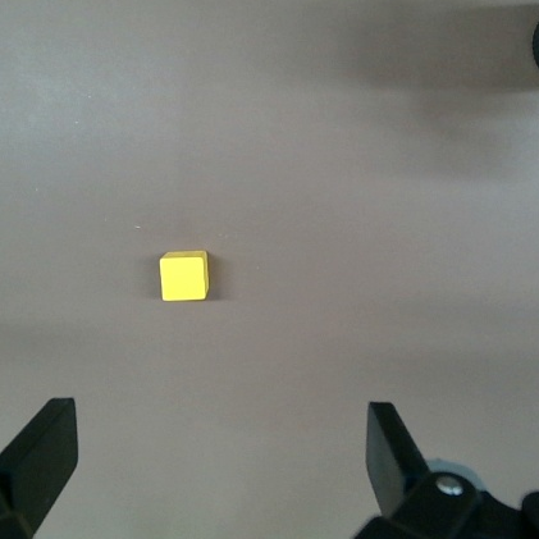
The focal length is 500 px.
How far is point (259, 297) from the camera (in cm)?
61.5
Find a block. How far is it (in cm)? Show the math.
Location: (183, 269)
Edge pixels: (184, 251), (184, 300)
Apparent size = 300 − 251 = 49 px
Actual size ≈ 5.5 cm
Distance = focal length × actual size ÷ apparent size = 500 × 5.5 ÷ 49 = 56.1 cm
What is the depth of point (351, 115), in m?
0.584
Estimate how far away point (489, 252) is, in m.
0.600
